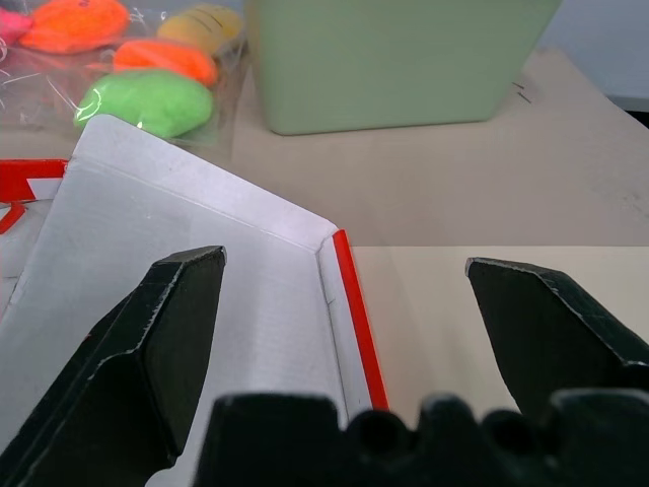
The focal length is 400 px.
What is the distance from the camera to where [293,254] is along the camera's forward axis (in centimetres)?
24.4

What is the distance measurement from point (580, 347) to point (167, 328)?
0.066m

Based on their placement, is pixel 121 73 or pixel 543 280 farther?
pixel 121 73

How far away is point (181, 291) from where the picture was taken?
0.070 m

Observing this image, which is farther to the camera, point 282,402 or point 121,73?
point 121,73

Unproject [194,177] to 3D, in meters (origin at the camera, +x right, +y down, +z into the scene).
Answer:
(-0.069, -0.036, 0.218)

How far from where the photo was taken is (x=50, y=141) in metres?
0.308

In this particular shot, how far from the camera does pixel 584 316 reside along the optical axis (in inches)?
2.53

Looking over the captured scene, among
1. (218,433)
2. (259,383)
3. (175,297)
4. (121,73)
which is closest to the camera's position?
(218,433)

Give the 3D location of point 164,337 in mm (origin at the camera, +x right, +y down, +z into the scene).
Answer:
(-24, 15, 63)

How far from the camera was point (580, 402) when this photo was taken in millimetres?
52

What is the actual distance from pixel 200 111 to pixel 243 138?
1.63 inches

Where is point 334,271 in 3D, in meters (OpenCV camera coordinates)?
(0.008, 0.017, 0.239)

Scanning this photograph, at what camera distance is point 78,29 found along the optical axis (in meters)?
0.389

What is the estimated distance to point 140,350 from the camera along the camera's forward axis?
2.24 inches

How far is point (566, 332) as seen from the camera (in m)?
0.066

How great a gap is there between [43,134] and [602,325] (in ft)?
1.222

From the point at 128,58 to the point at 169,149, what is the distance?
215 millimetres

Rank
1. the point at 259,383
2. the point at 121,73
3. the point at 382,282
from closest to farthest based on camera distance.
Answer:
the point at 259,383 < the point at 382,282 < the point at 121,73

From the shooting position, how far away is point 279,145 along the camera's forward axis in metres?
0.341

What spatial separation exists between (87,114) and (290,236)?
0.184 meters

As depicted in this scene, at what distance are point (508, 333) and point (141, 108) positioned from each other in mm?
304

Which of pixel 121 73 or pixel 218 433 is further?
pixel 121 73
